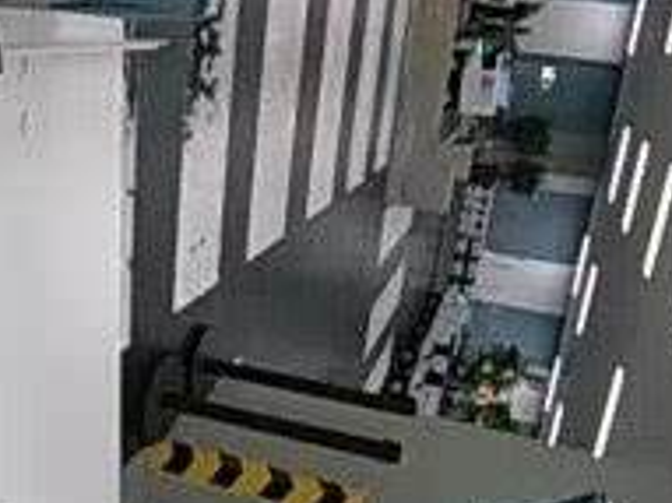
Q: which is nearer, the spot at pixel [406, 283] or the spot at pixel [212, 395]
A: The spot at pixel [212, 395].
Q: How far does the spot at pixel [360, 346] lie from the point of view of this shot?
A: 697 cm.
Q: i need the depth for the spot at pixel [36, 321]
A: 59 cm.
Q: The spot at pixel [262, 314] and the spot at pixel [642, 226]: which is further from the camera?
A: The spot at pixel [642, 226].
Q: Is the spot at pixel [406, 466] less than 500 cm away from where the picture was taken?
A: Yes.
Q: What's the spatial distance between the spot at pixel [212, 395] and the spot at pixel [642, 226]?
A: 739 cm.
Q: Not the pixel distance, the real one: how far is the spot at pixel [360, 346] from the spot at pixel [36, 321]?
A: 645 cm.
